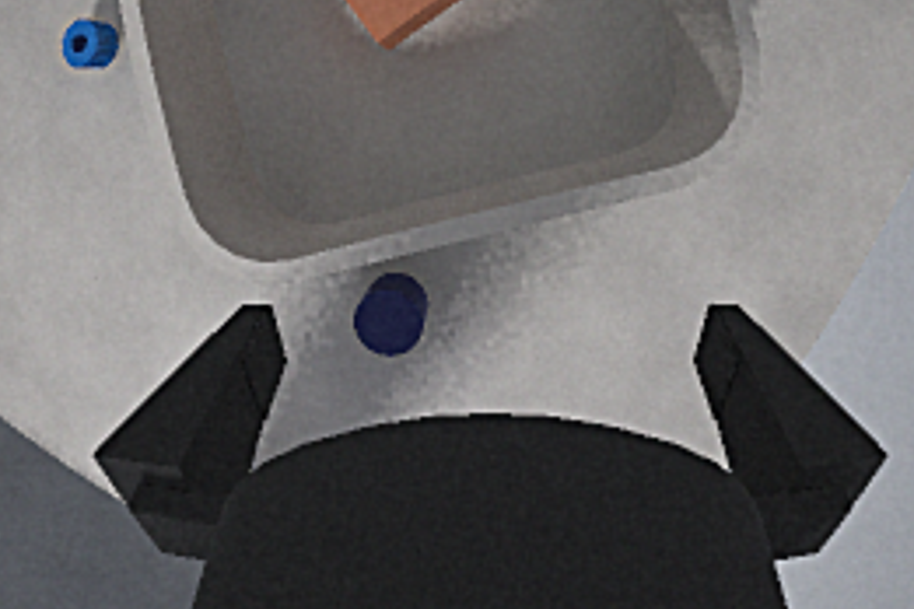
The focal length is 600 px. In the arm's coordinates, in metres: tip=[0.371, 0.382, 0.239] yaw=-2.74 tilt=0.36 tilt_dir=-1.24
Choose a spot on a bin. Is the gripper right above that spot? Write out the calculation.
Bin: pixel (499, 71)
Where the gripper would land: (482, 221)
Offset right in the picture ≈ 0.008 m
Offset up in the picture ≈ 0.067 m
Picture right, in the arm's axes = (cos(yaw), sin(yaw)) = (cos(-2.74), sin(-2.74)) = (-0.920, -0.391)
Picture up, in the arm's axes = (-sin(yaw), cos(yaw)) = (0.391, -0.920)
Move = offset right · picture right + offset up · picture up = 0.008 · (-0.920, -0.391) + 0.067 · (0.391, -0.920) = (0.019, -0.065) m
Target = tip + move = (0.371, 0.382) + (0.019, -0.065) = (0.390, 0.317) m
Length of the move = √(0.019² + (-0.065)²) = 0.068 m
Lined up (within 0.02 m)? 0.068 ≥ 0.02, so no
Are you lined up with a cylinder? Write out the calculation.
Cylinder: pixel (390, 316)
Where the gripper would land: (482, 221)
Offset right in the picture ≈ -0.040 m
Offset up in the picture ≈ -0.034 m
Picture right, in the arm's axes = (cos(yaw), sin(yaw)) = (cos(-2.74), sin(-2.74)) = (-0.920, -0.391)
Picture up, in the arm's axes = (-sin(yaw), cos(yaw)) = (0.391, -0.920)
Move = offset right · picture right + offset up · picture up = -0.040 · (-0.920, -0.391) + (-0.034) · (0.391, -0.920) = (0.024, 0.047) m
Target = tip + move = (0.371, 0.382) + (0.024, 0.047) = (0.395, 0.429) m
Length of the move = √(0.024² + 0.047²) = 0.053 m
Lined up (within 0.02 m)? 0.053 ≥ 0.02, so no
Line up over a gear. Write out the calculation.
Gear: pixel (96, 50)
Where the gripper would land: (482, 221)
Offset right in the picture ≈ -0.179 m
Offset up in the picture ≈ 0.090 m
Picture right, in the arm's axes = (cos(yaw), sin(yaw)) = (cos(-2.74), sin(-2.74)) = (-0.920, -0.391)
Picture up, in the arm's axes = (-sin(yaw), cos(yaw)) = (0.391, -0.920)
Move = offset right · picture right + offset up · picture up = -0.179 · (-0.920, -0.391) + 0.090 · (0.391, -0.920) = (0.200, -0.013) m
Target = tip + move = (0.371, 0.382) + (0.200, -0.013) = (0.571, 0.369) m
Length of the move = √(0.200² + (-0.013)²) = 0.200 m
Lined up already (within 0.02 m)? 0.200 ≥ 0.02, so no
